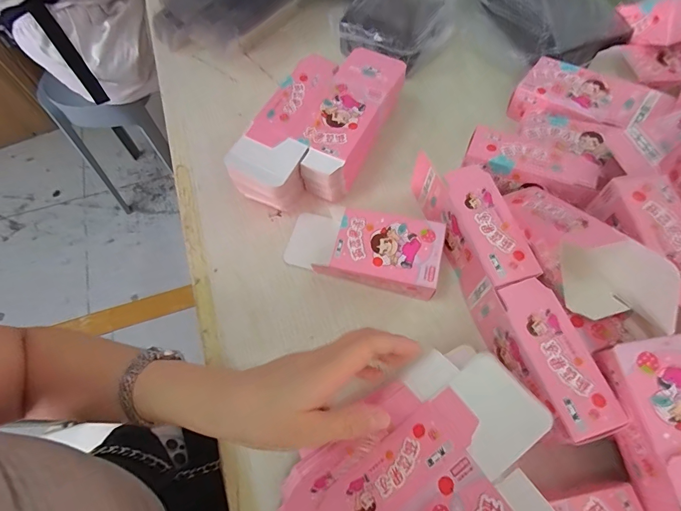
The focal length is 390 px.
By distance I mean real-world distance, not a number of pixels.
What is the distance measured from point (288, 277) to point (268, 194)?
3.63 inches

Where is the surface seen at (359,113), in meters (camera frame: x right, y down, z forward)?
(0.021, -0.156, 0.428)

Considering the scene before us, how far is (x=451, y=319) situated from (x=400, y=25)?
390 mm

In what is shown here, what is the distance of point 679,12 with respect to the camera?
44.8 cm

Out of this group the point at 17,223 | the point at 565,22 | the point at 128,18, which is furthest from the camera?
the point at 17,223

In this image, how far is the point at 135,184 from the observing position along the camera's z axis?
1.390 m

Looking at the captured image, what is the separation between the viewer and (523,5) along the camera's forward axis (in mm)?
514

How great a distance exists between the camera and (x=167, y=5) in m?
0.550

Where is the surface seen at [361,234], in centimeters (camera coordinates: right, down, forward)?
(2.2, -2.2, 39.4)

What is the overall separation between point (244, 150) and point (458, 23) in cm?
36.3

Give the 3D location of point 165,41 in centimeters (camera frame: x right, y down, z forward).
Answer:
(-26.1, -32.0, 58.0)

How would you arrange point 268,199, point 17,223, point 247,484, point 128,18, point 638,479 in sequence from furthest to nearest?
1. point 17,223
2. point 128,18
3. point 268,199
4. point 247,484
5. point 638,479

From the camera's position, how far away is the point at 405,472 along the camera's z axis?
0.290 m

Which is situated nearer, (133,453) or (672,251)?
(672,251)

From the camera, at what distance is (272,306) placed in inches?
16.22

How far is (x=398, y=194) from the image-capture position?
463 millimetres

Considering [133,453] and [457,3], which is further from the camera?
[457,3]

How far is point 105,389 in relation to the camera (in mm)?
292

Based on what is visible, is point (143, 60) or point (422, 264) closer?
point (422, 264)

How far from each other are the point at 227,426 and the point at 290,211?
0.839 feet

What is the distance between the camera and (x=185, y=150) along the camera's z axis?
517 millimetres

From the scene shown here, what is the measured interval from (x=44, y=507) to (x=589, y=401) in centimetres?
36.0

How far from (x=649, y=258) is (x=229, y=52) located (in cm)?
55.3
